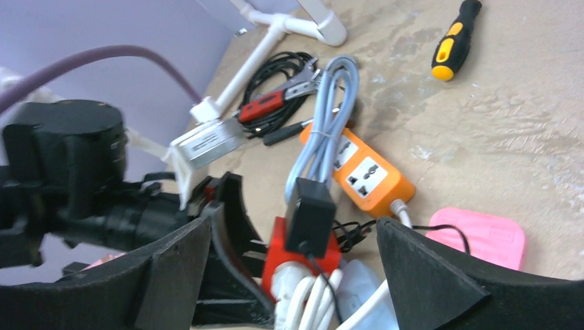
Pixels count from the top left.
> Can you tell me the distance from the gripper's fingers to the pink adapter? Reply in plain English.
The pink adapter lies roughly 6.2 inches from the fingertips.
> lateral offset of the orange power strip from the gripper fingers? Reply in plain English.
The off-center distance of the orange power strip from the gripper centerline is 2.9 inches right.
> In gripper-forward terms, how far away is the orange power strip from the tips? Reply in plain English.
The remaining forward travel before the fingers are even with the orange power strip is 3.9 inches.
